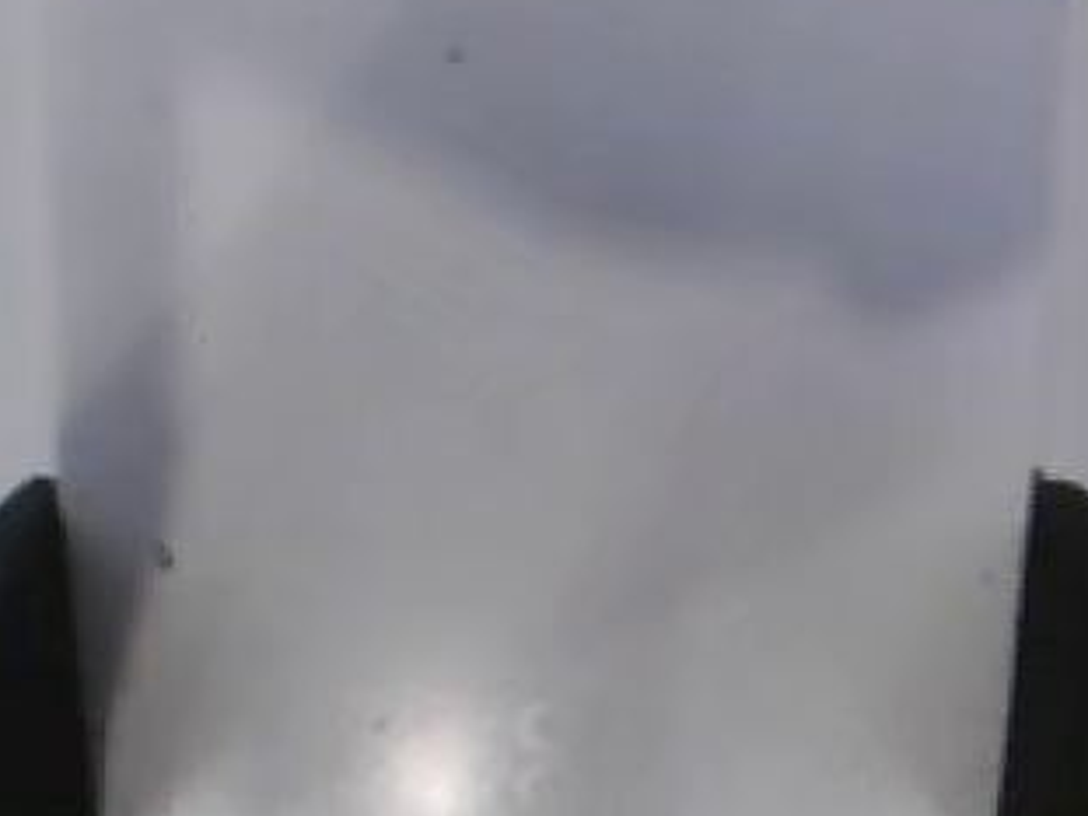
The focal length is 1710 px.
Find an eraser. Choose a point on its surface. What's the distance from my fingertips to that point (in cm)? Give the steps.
Where the fingertips would meet: pixel (544, 583), depth ≈ 12.1 cm
Eraser: pixel (554, 425), depth ≈ 10.4 cm
Forward = object depth − fingertip depth = 10.4 − 12.1 = -1.7 cm
Right of the fingertips ≈ 0.1 cm
Down from the fingertips ≈ -1.3 cm
Straight-line distance = √(forward² + right² + down²) = √((-1.7)² + 0.1² + (-1.3)²) = 2.1 cm
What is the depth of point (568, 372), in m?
0.10
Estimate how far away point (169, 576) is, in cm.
10.7
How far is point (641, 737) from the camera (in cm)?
11.0
